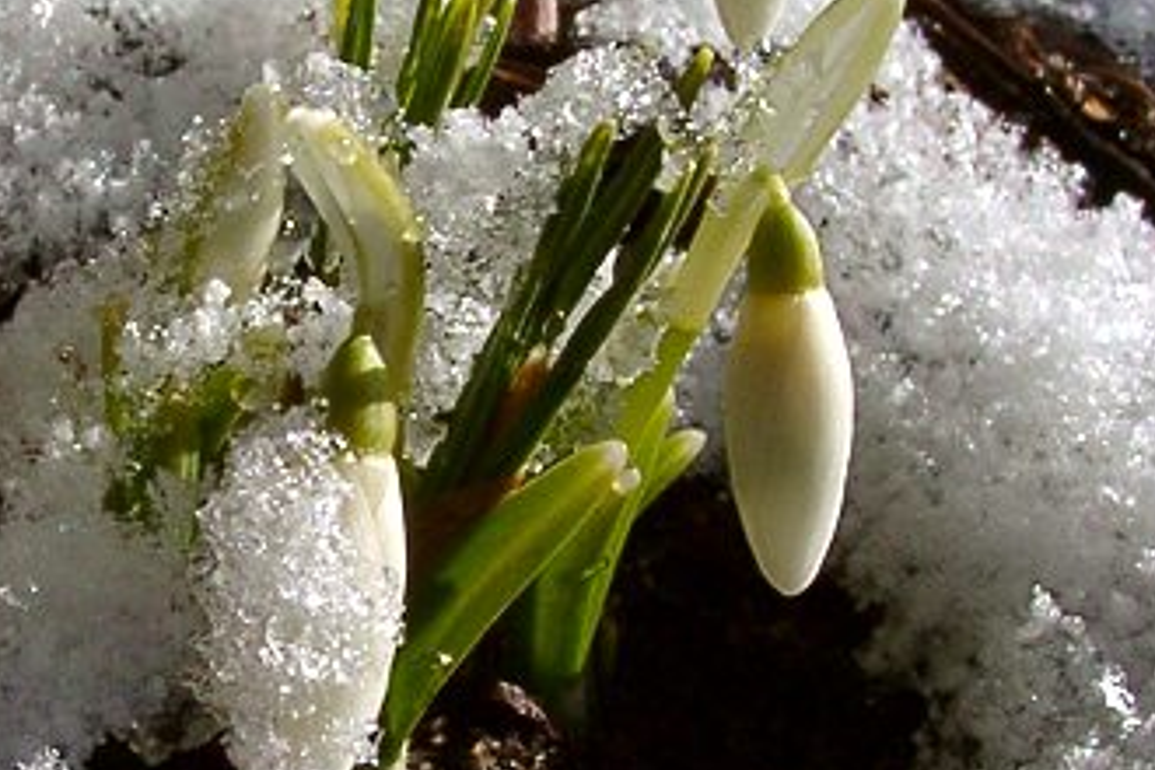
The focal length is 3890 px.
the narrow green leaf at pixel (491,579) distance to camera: 24.7 centimetres
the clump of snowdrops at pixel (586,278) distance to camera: 26.1 centimetres
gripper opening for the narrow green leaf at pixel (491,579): 0.5 centimetres
